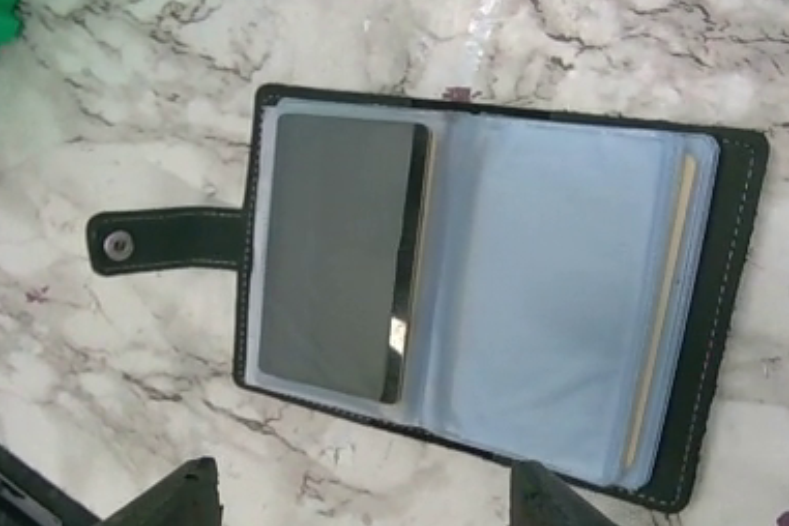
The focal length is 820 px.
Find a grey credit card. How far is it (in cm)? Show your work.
Pixel: (348, 177)
Edges: (327, 388), (355, 118)
Span in pixels = sqrt((355 - 327)**2 + (388 - 118)**2) = 271 px
Actual span ~ 8.5 cm
Distance = focal length * actual span / span in pixels = 820 * 8.5 / 271 = 25.7 cm
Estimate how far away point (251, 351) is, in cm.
28.1
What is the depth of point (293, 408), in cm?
28.7
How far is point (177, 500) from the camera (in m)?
0.123
